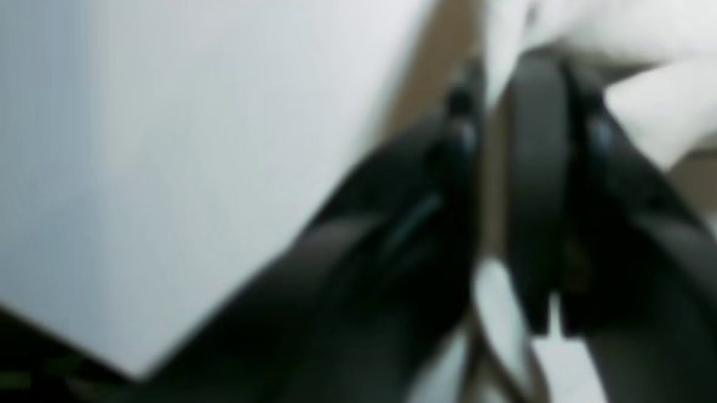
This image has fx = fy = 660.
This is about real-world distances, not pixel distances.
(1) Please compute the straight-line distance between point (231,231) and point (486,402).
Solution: 3.0 inches
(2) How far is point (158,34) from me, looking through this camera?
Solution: 6.3 inches
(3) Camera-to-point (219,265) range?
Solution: 6.1 inches
